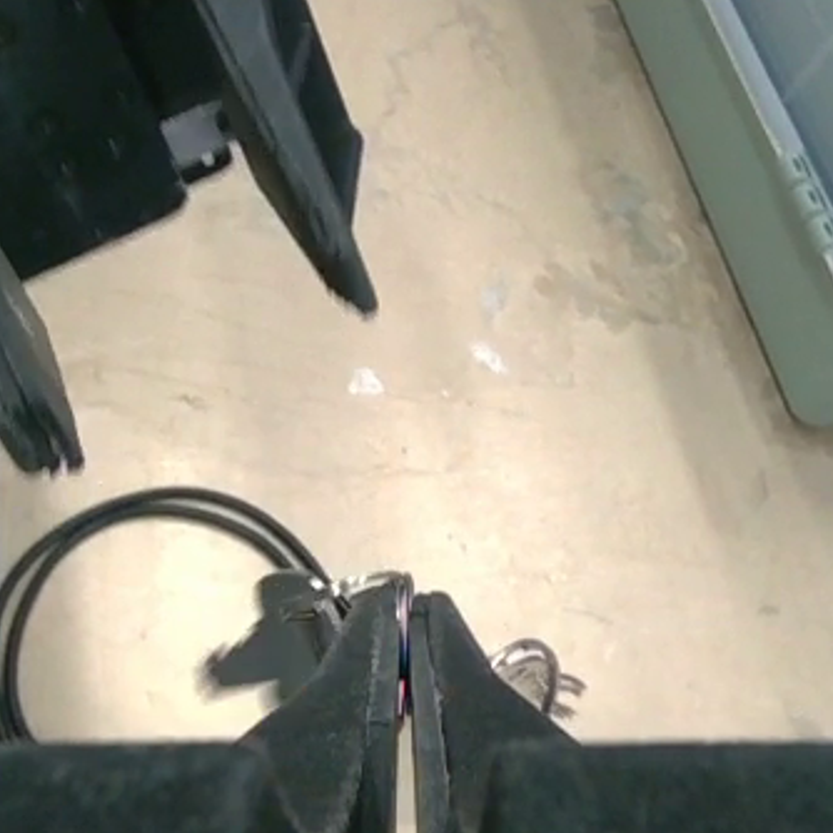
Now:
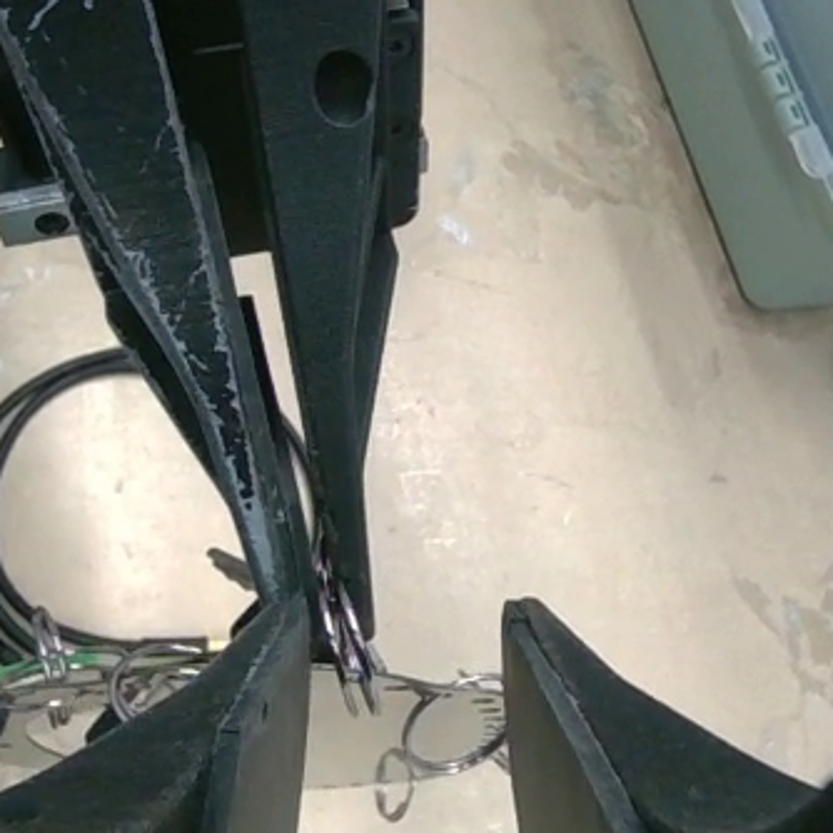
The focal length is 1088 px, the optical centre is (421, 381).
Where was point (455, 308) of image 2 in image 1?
[487, 438]
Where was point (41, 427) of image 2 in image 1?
[67, 574]
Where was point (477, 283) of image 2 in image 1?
[510, 411]
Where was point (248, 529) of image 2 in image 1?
moved
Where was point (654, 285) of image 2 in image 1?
[696, 406]
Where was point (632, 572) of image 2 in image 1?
[677, 712]
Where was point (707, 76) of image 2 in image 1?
[741, 192]
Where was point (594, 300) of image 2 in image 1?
[633, 424]
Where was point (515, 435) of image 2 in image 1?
[550, 568]
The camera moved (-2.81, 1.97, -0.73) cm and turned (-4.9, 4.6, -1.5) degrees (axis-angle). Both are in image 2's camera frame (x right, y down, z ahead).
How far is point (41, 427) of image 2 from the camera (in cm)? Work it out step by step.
In image 1: (67, 574)
Lens distortion: small
Corrected for the turn = (67, 574) rotated by (4.9, -4.6, 1.5) degrees = (-32, 473)
Disparity in x = -32 − 41 = -73 px
Pixels from centre = -32 − 421 = -453 px
Depth = (focal length × move right − pixels from centre × move ahead) ÷ disparity = (1088 × (-2.81) − (-453) × (-0.73)) ÷ (-73) = (-3057.28 − 330.69) ÷ (-73) = -3387.97 ÷ (-73) = 46.4 cm
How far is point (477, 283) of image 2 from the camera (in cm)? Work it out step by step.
In image 1: (510, 411)
Lens distortion: small
Corrected for the turn = (510, 411) rotated by (4.9, -4.6, 1.5) degrees = (423, 319)
Disparity in x = 423 − 477 = -54 px
Pixels from centre = 423 − 421 = 2 px
Depth = (focal length × move right − pixels from centre × move ahead) ÷ disparity = (1088 × (-2.81) − 2 × (-0.73)) ÷ (-54) = (-3057.28 − (-1.46)) ÷ (-54) = -3055.82 ÷ (-54) = 56.6 cm
